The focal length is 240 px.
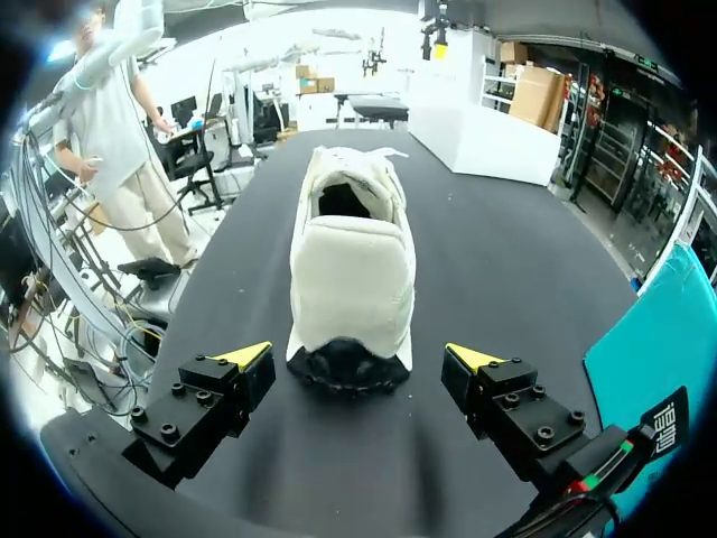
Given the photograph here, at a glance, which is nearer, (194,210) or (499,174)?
(499,174)

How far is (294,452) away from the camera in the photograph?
0.373 feet

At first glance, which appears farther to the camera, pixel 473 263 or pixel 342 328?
pixel 473 263

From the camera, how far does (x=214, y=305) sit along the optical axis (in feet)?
0.643

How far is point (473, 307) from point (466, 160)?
1.142ft

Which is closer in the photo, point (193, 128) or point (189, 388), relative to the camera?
point (189, 388)

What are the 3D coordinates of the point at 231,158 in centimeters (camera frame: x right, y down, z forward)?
(-107.7, -88.2, 162.6)

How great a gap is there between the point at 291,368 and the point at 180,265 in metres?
1.632

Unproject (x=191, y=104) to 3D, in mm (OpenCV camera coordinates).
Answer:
(-2822, -2658, 2493)

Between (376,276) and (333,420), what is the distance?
0.354ft

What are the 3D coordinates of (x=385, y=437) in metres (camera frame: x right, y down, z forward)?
(0.017, 0.113, 0.124)

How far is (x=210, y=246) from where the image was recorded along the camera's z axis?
0.261m

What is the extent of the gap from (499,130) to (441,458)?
521mm

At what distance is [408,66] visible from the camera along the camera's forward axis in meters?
2.863

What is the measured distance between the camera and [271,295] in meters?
0.208

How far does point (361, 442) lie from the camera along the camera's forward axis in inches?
4.78

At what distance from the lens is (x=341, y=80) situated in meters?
3.064

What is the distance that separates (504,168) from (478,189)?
130 mm

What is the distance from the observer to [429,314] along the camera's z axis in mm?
196

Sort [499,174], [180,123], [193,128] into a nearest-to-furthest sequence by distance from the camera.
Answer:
[499,174]
[193,128]
[180,123]

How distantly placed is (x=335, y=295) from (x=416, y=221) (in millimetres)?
221

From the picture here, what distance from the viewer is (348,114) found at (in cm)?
284.5

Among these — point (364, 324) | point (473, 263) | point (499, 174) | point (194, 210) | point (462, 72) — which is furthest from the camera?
point (462, 72)
